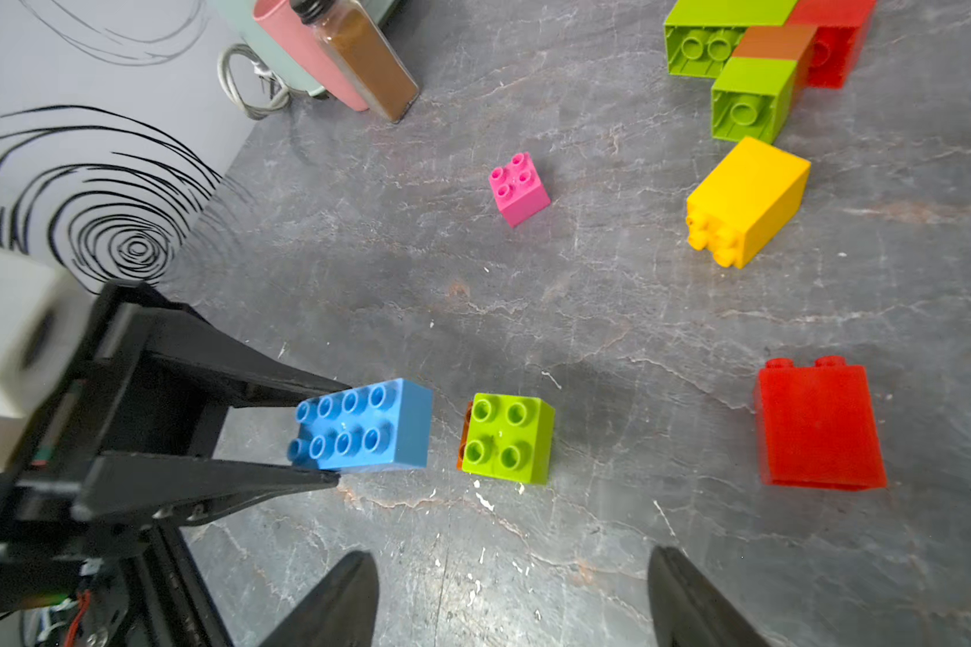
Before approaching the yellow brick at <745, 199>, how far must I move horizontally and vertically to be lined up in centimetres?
10.3 to the right, 6.5 up
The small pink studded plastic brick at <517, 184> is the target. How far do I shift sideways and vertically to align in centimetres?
0.1 to the right, 6.2 up
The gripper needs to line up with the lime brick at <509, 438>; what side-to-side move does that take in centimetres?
0.2 to the left
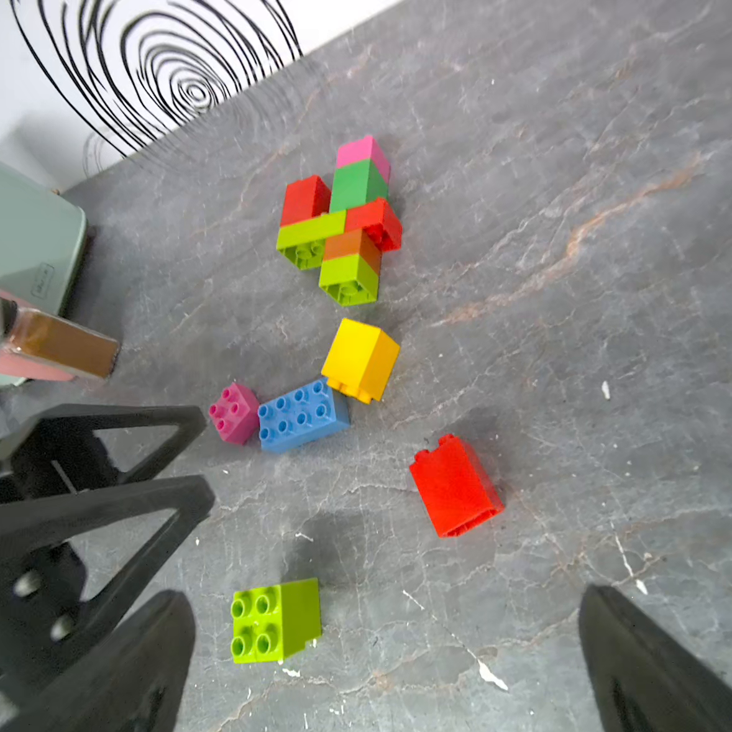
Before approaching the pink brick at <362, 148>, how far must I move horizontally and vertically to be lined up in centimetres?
2.1 to the left, 8.7 up
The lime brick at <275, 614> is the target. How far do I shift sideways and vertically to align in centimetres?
5.7 to the left, 11.0 down
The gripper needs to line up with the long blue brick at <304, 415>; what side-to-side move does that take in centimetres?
5.8 to the left
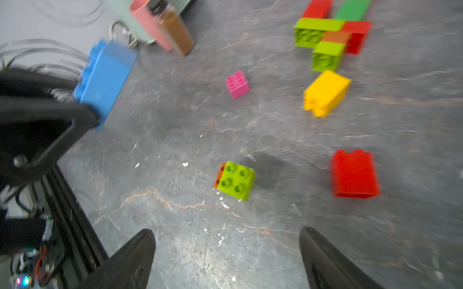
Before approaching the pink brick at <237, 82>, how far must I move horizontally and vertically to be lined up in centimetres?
1.5 to the right, 5.2 up
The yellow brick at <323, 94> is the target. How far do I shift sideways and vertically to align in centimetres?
11.7 to the right, 5.0 up
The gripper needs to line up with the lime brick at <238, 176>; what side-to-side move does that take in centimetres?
1.1 to the right
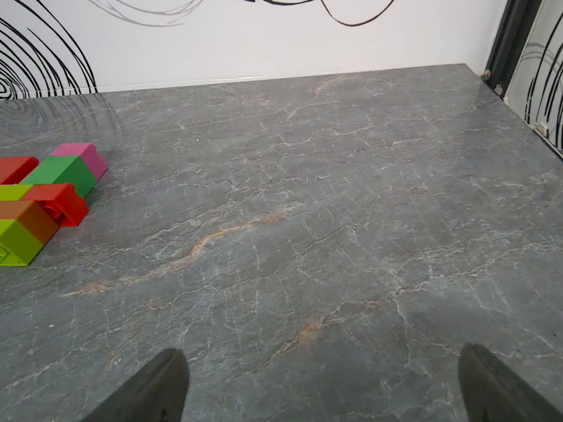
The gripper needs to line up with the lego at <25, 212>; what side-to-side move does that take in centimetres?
23.8 to the left
